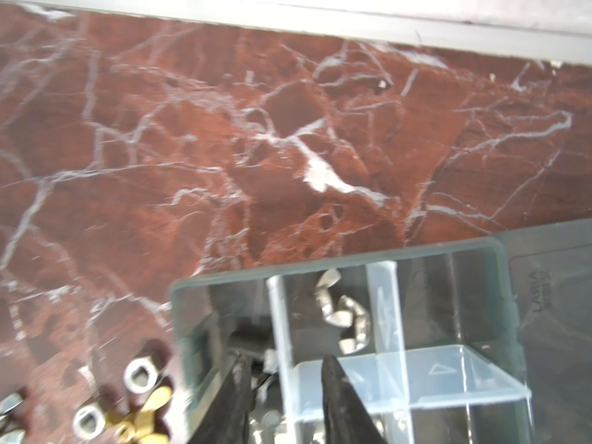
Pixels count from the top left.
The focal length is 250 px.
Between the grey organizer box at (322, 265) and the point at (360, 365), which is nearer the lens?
the grey organizer box at (322, 265)
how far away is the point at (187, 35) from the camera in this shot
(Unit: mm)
around 199 millimeters
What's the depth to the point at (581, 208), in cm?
around 19.5 centimeters
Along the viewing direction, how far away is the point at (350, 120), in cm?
around 19.7 centimeters
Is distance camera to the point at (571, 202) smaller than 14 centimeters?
no
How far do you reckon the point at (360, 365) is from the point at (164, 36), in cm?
around 28.2 centimeters
